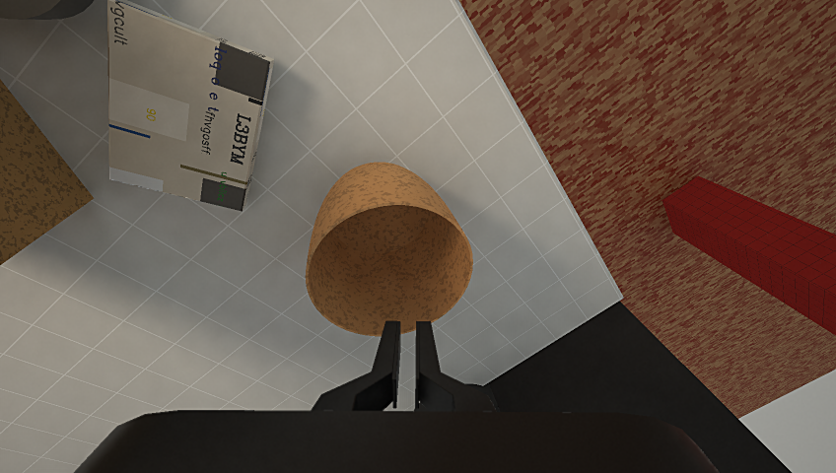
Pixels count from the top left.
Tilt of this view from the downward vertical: 34°
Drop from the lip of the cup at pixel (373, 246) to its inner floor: 6.5 centimetres
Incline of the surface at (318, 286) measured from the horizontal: 89°
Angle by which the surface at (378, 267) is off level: 79°
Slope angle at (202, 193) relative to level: 0°
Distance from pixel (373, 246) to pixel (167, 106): 12.7 centimetres
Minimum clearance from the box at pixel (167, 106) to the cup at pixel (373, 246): 3.8 centimetres
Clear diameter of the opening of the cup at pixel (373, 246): 7.5 centimetres
